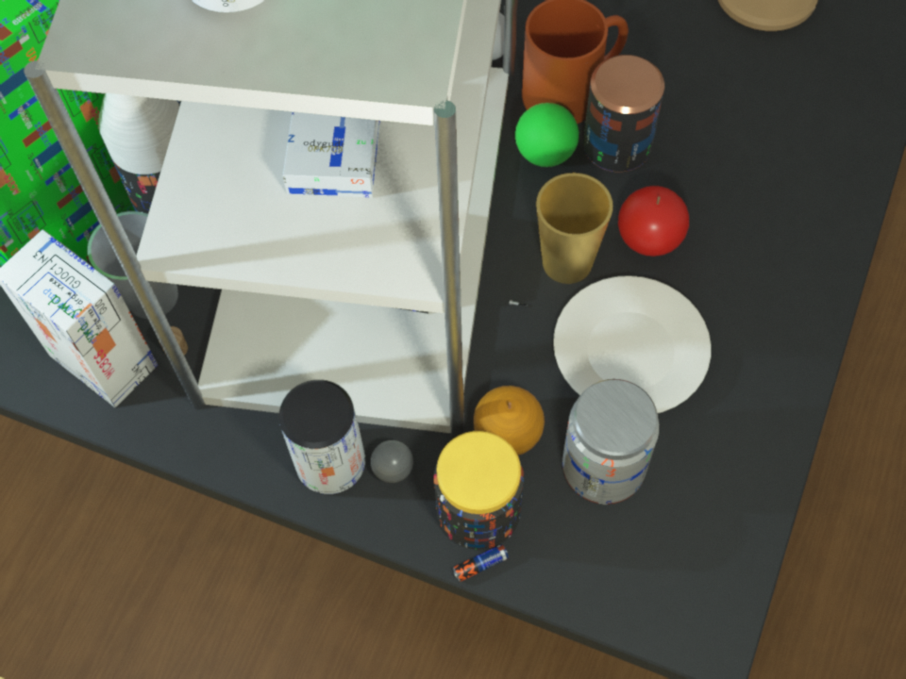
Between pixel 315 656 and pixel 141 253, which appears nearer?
pixel 141 253

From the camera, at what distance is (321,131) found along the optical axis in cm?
100.9

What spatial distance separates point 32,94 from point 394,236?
35.6 cm

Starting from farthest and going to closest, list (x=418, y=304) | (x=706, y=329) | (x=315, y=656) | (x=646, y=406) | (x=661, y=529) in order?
(x=315, y=656)
(x=706, y=329)
(x=661, y=529)
(x=646, y=406)
(x=418, y=304)

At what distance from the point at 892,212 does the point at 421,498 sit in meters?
1.508

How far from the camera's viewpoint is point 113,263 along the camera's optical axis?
1.233 m

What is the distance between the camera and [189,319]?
1.261m

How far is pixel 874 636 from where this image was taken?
6.505 feet

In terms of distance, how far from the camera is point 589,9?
130.1cm

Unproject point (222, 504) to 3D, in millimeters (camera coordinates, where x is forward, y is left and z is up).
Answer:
(2105, 391, -279)

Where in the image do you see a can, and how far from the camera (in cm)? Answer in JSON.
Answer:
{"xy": [323, 436], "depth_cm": 106.7}

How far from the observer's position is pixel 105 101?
1.112 metres

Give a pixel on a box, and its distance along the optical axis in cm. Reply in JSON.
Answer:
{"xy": [77, 317], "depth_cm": 107.7}

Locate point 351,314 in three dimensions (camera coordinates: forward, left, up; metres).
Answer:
(1.240, 0.101, 0.025)

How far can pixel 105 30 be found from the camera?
78.1cm

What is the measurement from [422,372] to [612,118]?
322mm

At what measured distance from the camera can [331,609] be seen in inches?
79.47

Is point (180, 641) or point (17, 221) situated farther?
point (180, 641)

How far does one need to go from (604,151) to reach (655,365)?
9.47 inches
